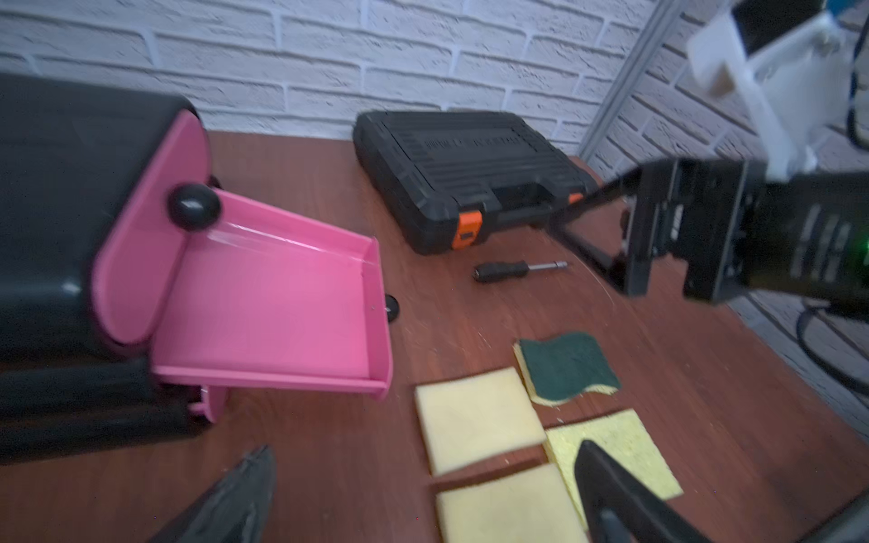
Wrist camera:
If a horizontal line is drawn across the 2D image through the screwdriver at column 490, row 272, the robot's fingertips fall below it.
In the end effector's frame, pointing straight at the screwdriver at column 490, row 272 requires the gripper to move down.
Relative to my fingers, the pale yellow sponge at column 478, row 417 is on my right.
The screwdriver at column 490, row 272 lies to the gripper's right.
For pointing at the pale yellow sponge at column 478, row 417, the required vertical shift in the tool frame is down.
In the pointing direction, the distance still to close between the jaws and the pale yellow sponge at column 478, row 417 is 14.0 cm.
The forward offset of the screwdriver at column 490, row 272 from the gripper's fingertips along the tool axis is 31.6 cm.
